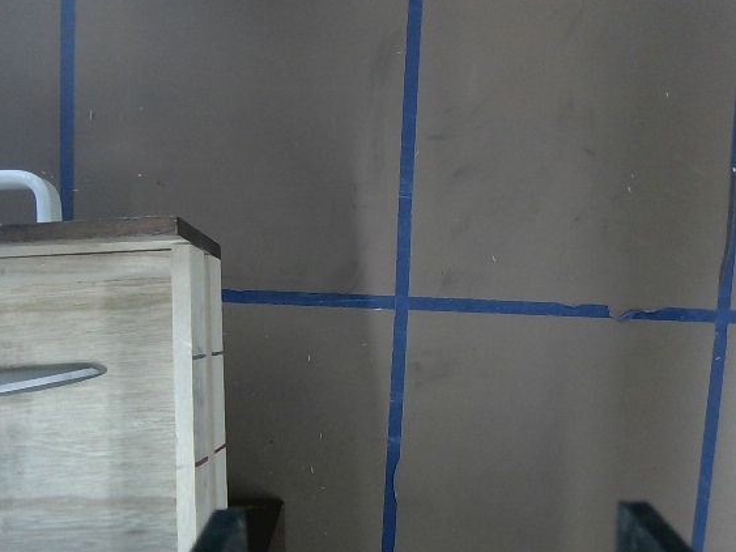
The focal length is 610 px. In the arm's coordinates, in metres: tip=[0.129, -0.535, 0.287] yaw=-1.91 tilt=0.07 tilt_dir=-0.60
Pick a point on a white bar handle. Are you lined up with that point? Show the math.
White bar handle: at (0, 178)
Spot straight below the gripper: (395, 360)
Error right in the picture ≈ -0.203 m
Error up in the picture ≈ 0.118 m
Picture right, in the arm's axes = (cos(yaw), sin(yaw)) = (cos(-1.91), sin(-1.91)) = (-0.333, -0.943)
Picture up, in the arm's axes = (-sin(yaw), cos(yaw)) = (0.943, -0.333)
Move = error right × picture right + error up × picture up = -0.203 × (-0.333, -0.943) + 0.118 × (0.943, -0.333) = (0.179, 0.152) m
Goal = tip + move = (0.129, -0.535) + (0.179, 0.152) = (0.308, -0.383) m
Distance to move = √(0.179² + 0.152²) = 0.235 m
Lined up (within 0.02 m)? 0.235 ≥ 0.02, so no
